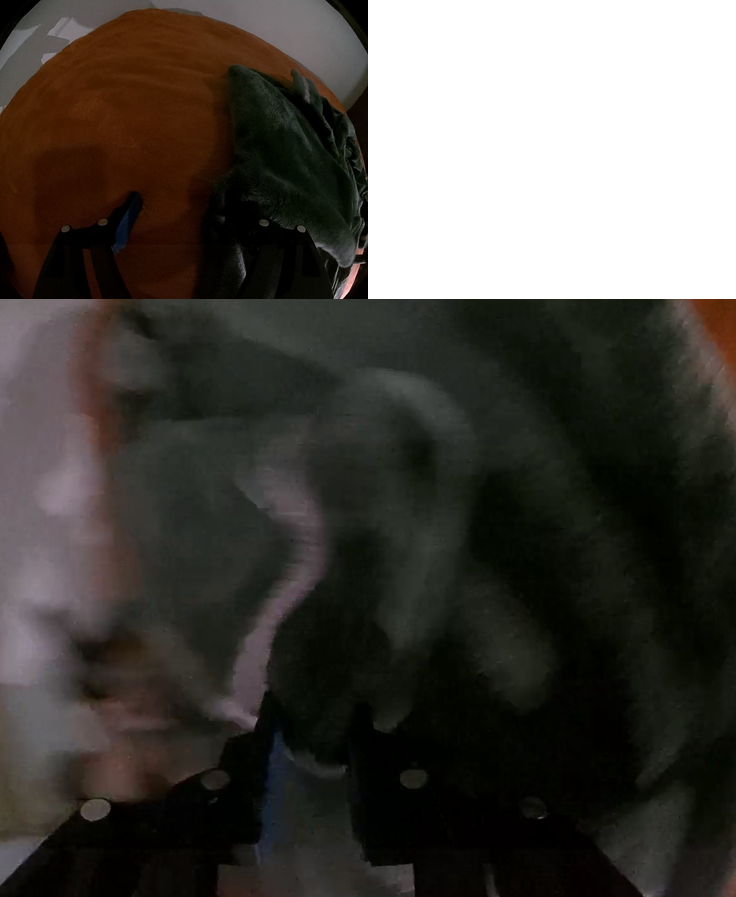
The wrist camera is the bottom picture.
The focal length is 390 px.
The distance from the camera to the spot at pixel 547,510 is 0.099 m.
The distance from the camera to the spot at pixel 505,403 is 0.102 m.
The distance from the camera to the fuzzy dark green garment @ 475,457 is 0.111 m.
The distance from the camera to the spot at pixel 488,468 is 0.109 m.
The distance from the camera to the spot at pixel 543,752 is 0.103 m.
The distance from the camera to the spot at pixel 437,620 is 0.124 m.
